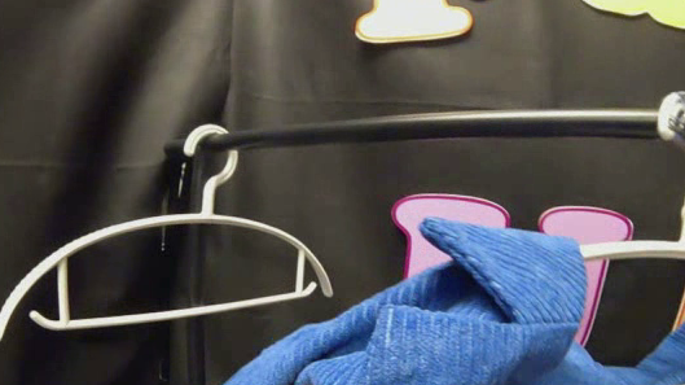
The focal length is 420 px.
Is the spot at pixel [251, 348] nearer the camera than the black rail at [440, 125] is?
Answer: No.
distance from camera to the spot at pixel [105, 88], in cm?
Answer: 45 cm.
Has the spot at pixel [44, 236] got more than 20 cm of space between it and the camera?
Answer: Yes.
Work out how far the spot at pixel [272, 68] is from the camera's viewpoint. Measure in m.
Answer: 0.65 m.
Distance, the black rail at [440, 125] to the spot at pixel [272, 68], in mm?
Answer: 476 mm.
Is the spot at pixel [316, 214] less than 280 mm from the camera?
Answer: No.
